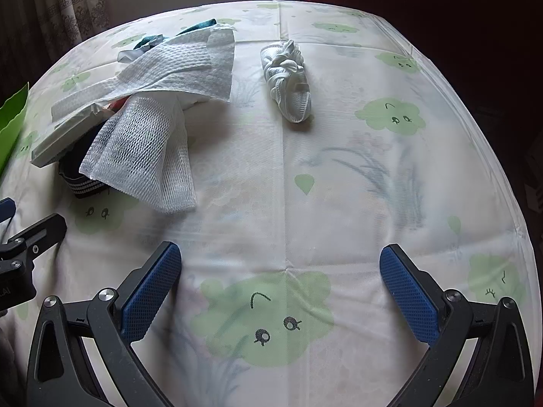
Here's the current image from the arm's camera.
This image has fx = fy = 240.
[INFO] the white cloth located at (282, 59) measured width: 0.028 m
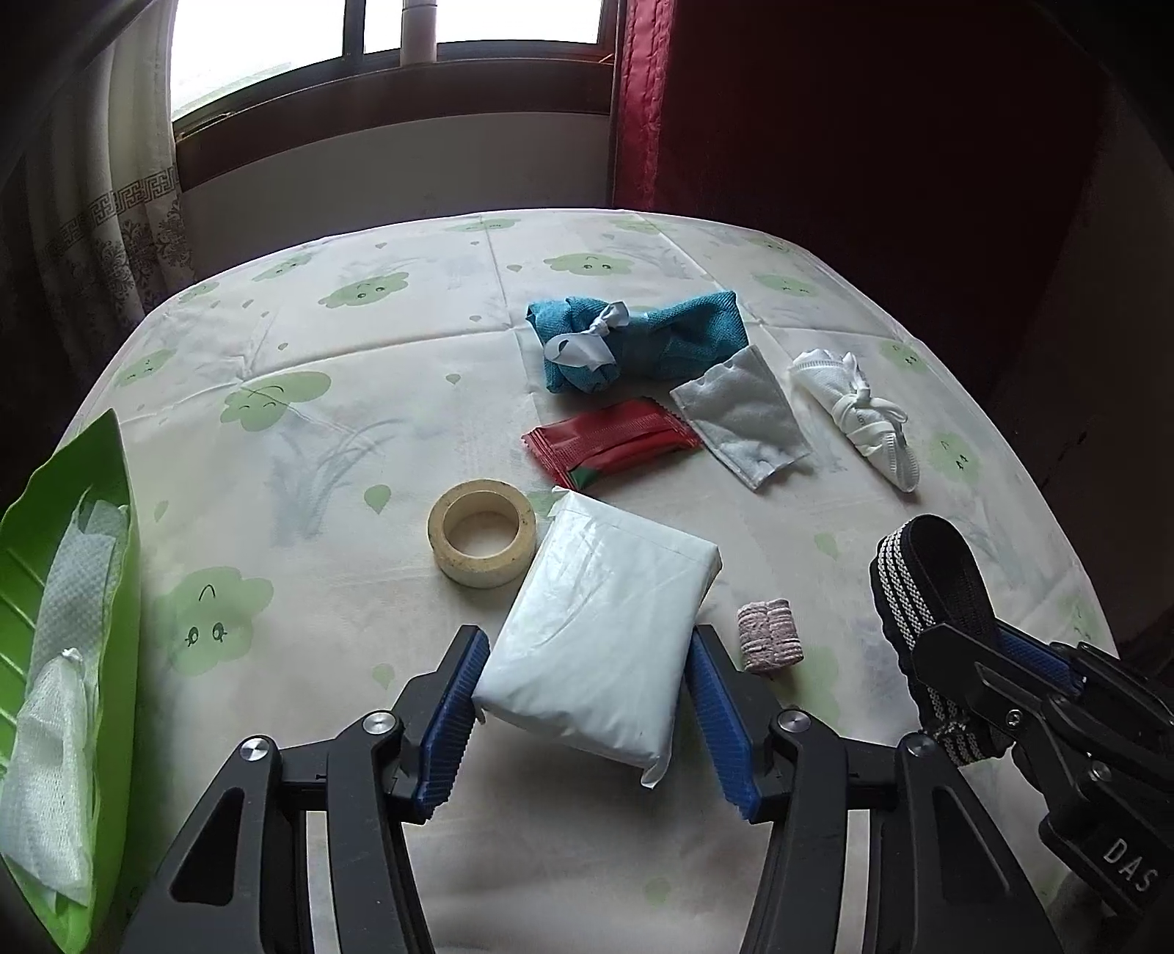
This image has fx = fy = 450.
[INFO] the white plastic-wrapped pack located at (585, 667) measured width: 0.046 m
